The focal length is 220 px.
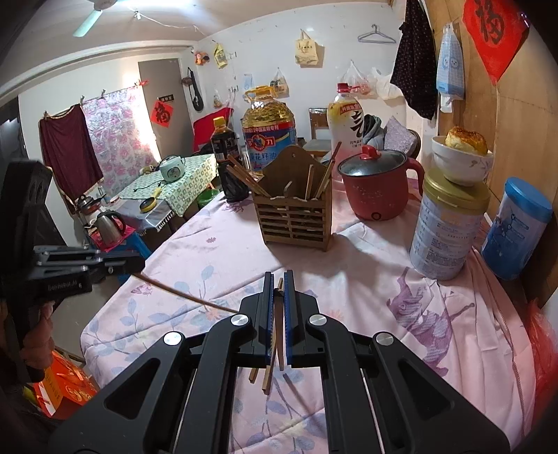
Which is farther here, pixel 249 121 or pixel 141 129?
pixel 141 129

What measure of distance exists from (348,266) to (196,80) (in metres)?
3.390

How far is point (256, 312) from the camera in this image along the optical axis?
3.43 inches

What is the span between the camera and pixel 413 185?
20.82 inches

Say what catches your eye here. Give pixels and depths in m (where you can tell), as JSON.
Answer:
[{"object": "slatted wooden chopstick holder", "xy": [296, 217], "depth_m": 0.412}, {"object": "red electric pot", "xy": [377, 184], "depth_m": 0.407}, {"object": "blue canister", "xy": [515, 230]}, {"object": "tin", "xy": [446, 223], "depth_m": 0.262}]

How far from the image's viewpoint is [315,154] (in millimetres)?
2261

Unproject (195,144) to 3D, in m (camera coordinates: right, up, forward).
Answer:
(-1.212, 1.140, 2.764)

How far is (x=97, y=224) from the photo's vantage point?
104.0cm

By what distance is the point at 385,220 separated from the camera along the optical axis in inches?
18.08

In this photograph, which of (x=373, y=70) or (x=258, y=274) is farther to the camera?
(x=373, y=70)

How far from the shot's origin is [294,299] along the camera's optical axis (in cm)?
9.4

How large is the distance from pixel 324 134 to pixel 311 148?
1.164 feet

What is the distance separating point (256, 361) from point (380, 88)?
255.8 centimetres

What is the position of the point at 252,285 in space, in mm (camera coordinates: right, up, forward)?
(-51, -115, 387)

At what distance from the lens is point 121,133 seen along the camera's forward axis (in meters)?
1.844

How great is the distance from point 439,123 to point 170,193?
1.951m

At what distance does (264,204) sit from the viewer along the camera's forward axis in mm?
422

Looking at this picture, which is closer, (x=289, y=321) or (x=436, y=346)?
(x=289, y=321)
